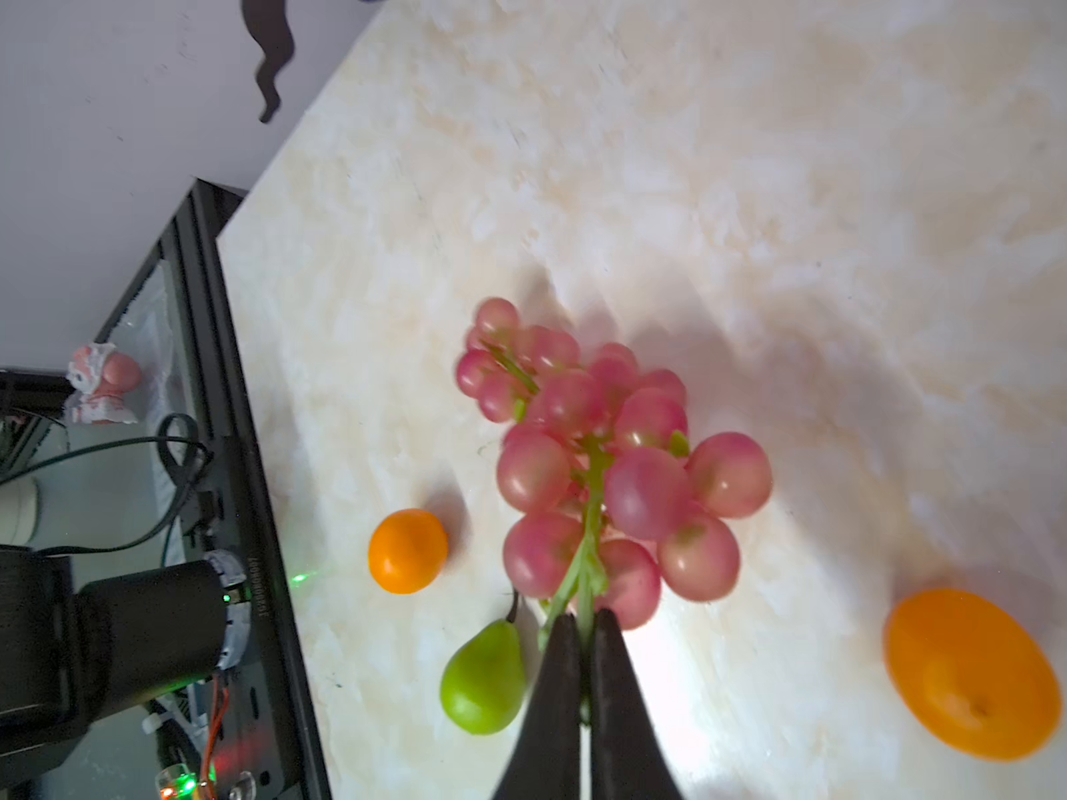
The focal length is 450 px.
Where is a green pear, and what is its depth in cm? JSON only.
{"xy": [485, 676], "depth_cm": 16.6}
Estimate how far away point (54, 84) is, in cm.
29.5
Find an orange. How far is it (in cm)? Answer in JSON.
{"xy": [969, 671], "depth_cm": 9.8}
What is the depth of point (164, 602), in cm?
23.2
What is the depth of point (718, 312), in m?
0.161
